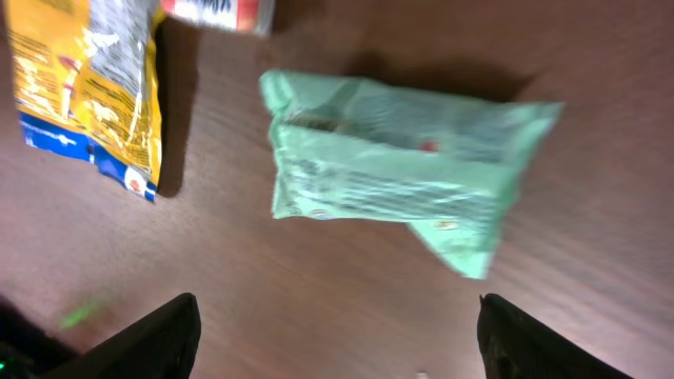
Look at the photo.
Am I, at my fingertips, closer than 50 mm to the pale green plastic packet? no
